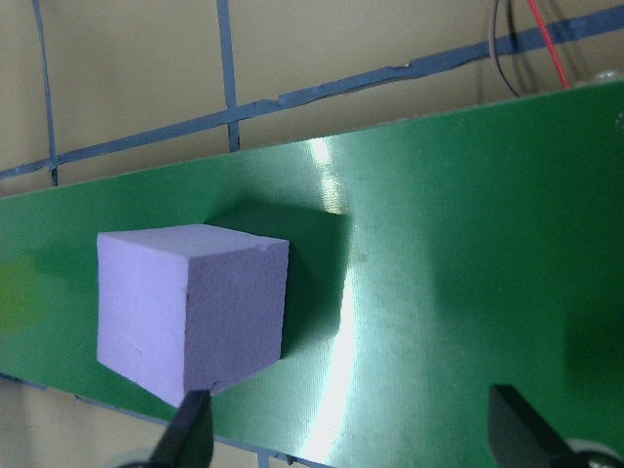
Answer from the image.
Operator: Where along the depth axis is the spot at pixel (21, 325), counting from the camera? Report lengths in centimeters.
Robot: approximately 35.6 centimetres
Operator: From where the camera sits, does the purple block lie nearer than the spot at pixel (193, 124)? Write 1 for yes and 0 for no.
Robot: 1
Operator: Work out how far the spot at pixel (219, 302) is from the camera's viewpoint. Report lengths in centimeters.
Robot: approximately 17.9 centimetres
